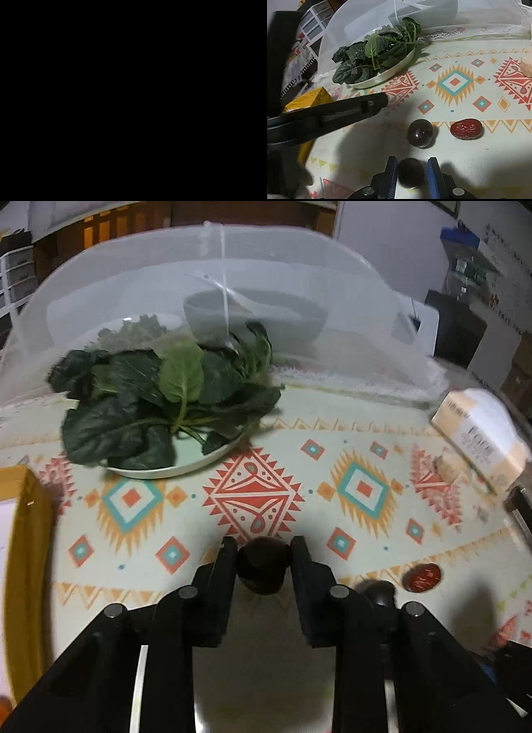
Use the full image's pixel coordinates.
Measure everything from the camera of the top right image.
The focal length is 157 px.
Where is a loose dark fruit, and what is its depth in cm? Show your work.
Location: (420, 133)
Opposite edges: (416, 147), (424, 119)
Apparent span = sqrt((424 - 416)^2 + (147 - 119)^2) = 29 px
True span ≈ 2.9 cm
Distance from the camera = focal length * true span / apparent span = 157 * 2.9 / 29 = 15.7 cm
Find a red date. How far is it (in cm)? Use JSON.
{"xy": [466, 129], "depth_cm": 14.0}
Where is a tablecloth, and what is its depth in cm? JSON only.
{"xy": [515, 174], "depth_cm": 10.8}
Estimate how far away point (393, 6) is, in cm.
39.6
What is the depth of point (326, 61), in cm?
47.4
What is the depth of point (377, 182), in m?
0.089
